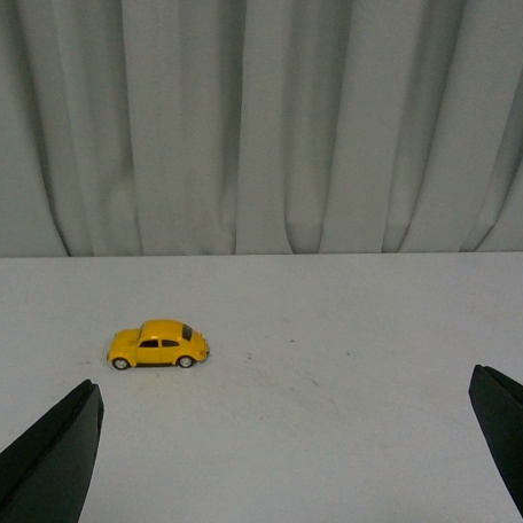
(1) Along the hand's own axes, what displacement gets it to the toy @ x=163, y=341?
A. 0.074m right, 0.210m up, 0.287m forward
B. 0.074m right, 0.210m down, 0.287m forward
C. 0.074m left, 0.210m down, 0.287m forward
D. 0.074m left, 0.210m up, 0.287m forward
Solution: C. 0.074m left, 0.210m down, 0.287m forward
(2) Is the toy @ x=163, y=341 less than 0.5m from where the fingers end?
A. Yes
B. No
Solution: A. Yes
